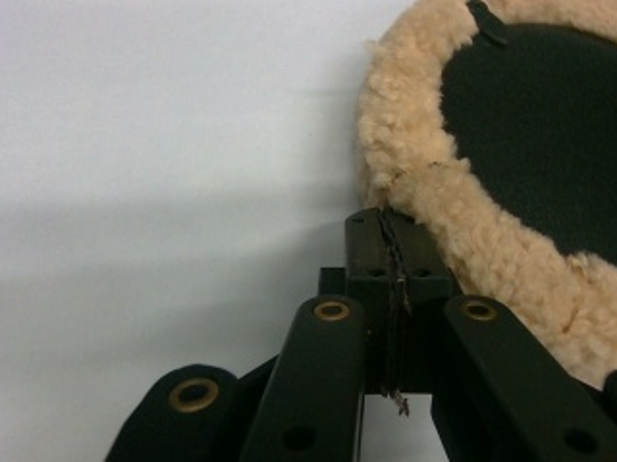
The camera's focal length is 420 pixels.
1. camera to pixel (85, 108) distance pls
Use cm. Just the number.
13.0
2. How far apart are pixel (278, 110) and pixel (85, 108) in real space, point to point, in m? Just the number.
0.057
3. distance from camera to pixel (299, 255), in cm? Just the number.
11.1
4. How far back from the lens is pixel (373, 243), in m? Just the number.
0.086
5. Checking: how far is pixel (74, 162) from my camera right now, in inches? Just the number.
4.7
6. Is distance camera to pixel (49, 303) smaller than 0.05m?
No.
